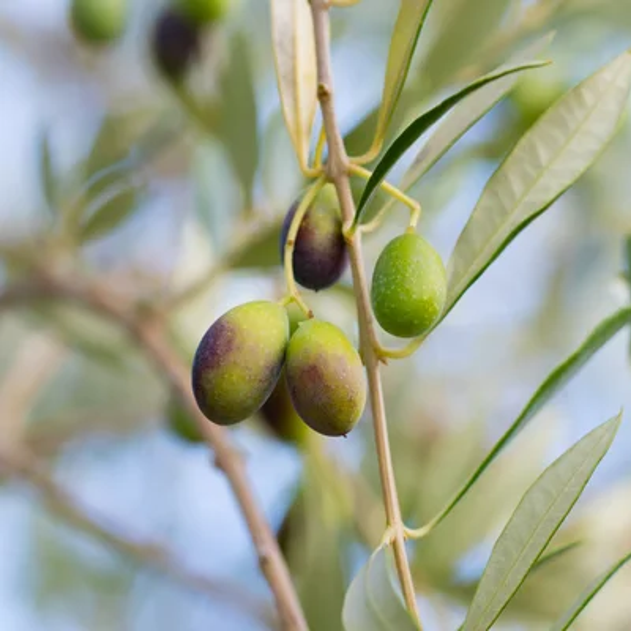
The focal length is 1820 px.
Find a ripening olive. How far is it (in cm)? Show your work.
Position in the image: (240, 360)
Edge pixels: (210, 418), (270, 302)
Apparent span = √((270 − 210)² + (418 − 302)²) = 131 px
True span ≈ 2.0 cm
Distance = focal length × true span ÷ apparent span = 1820 × 2.0 ÷ 131 = 27.8 cm
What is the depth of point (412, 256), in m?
0.285
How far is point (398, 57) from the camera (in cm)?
29.6
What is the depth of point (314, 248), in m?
0.295
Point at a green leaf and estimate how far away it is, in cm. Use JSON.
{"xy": [541, 169], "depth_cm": 30.0}
